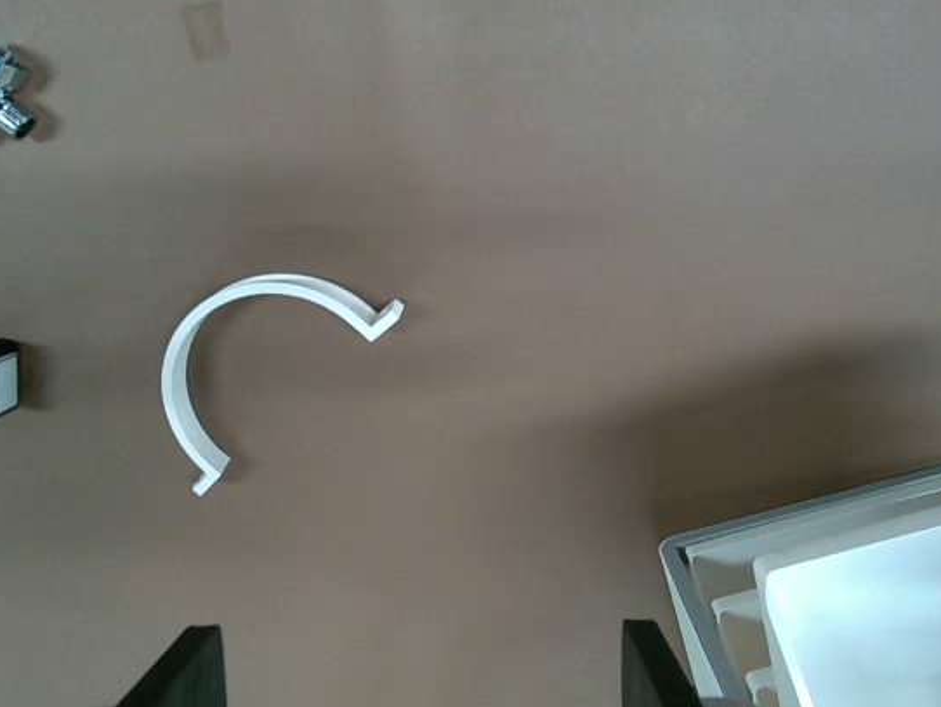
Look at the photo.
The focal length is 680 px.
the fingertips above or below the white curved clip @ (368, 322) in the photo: Below.
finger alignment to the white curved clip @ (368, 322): Left: 5.4 centimeters; up: 7.6 centimeters.
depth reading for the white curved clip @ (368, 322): 43.2 centimeters.
